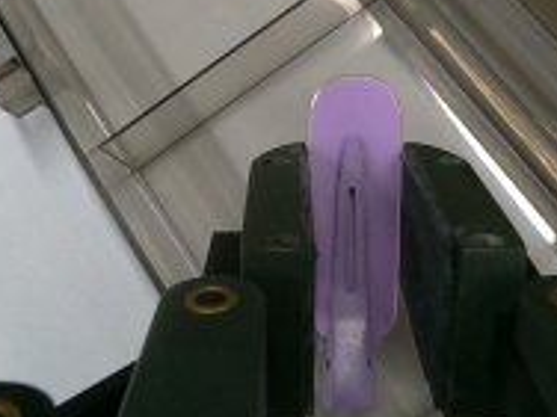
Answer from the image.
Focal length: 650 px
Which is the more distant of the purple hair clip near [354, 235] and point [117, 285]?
Point [117, 285].
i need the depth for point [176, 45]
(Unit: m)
0.140 metres.
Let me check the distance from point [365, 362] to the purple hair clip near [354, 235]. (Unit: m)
0.018 metres.
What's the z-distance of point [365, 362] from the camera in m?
0.093 metres.
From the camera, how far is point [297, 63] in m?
0.134 metres.
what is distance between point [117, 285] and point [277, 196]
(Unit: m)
0.059 metres.
